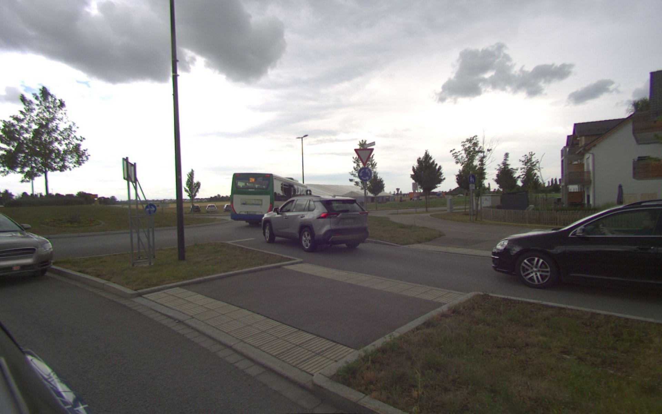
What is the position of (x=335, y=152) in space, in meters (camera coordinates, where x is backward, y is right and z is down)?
(-14.10, 0.41, -2.13)

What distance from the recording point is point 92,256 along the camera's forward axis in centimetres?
927

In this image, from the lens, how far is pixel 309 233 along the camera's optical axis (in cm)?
986

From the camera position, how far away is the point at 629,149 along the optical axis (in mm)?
30835

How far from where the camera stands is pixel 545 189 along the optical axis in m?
23.8

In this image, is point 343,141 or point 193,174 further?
point 193,174

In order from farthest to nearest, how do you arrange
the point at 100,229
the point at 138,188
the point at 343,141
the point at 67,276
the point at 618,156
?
1. the point at 618,156
2. the point at 100,229
3. the point at 343,141
4. the point at 138,188
5. the point at 67,276

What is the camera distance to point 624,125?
30.9 meters

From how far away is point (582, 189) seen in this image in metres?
39.8

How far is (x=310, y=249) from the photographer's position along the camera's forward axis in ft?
32.1

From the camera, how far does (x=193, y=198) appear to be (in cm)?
4455

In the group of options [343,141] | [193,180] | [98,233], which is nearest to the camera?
[343,141]

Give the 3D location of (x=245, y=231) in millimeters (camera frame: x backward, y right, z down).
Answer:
(-17063, -3987, 1223)

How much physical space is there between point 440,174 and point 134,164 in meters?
35.0

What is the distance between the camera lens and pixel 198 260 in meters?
8.33

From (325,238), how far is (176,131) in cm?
457

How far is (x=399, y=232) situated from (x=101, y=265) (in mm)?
12078

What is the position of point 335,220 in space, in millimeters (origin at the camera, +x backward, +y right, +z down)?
(-9388, 256, 402)

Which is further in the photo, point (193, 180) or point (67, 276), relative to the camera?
point (193, 180)

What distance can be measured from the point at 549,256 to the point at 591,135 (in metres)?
40.0

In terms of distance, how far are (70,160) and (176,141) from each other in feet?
68.1

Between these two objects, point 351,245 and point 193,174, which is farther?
point 193,174

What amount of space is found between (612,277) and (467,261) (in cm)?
330
